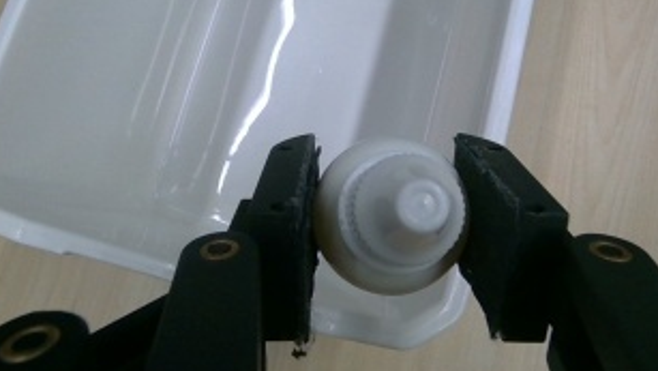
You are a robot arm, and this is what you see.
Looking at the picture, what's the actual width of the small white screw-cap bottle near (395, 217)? ~28 mm
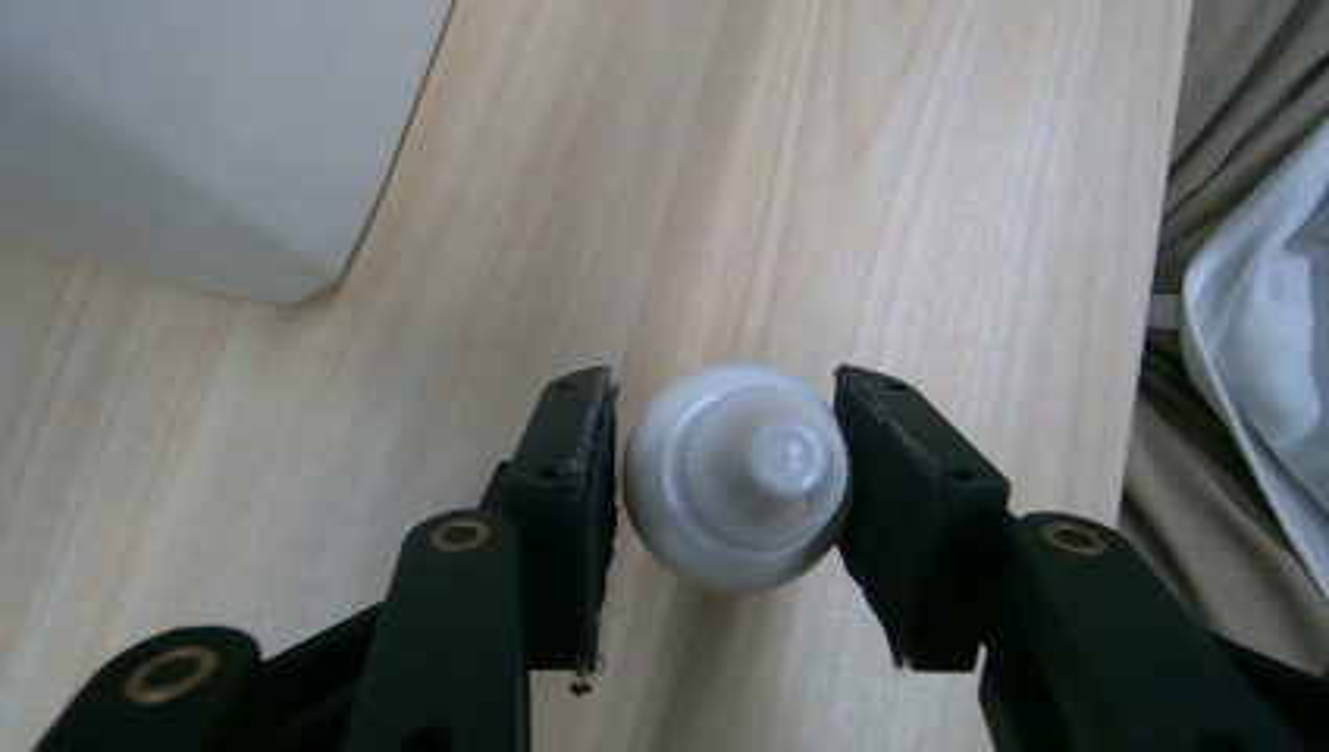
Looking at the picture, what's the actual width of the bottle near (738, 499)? ~29 mm
